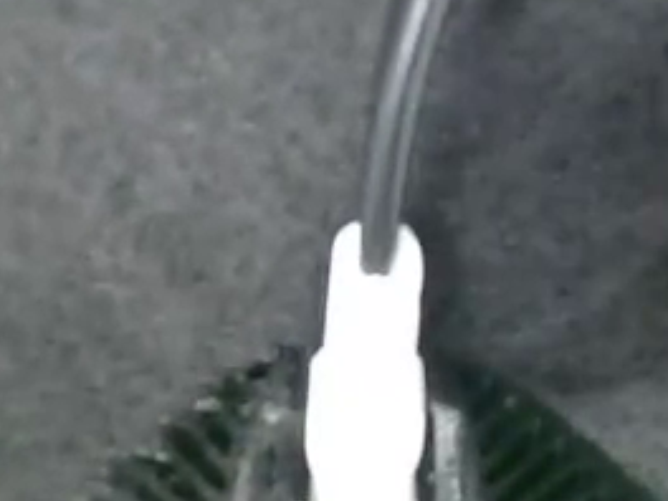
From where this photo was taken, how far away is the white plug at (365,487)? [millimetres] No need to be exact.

approximately 114 mm

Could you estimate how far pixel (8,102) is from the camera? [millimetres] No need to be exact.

approximately 107 mm

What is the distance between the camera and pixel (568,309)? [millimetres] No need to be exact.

approximately 116 mm

